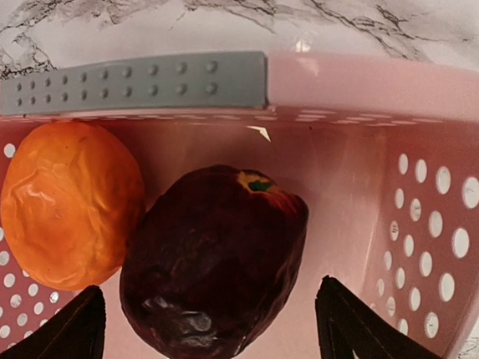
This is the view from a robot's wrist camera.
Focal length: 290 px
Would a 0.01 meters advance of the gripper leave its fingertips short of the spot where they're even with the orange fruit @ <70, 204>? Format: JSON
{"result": true}
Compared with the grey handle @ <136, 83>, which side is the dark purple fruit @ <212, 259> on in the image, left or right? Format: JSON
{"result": "right"}
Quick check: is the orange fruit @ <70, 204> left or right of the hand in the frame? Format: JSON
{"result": "left"}
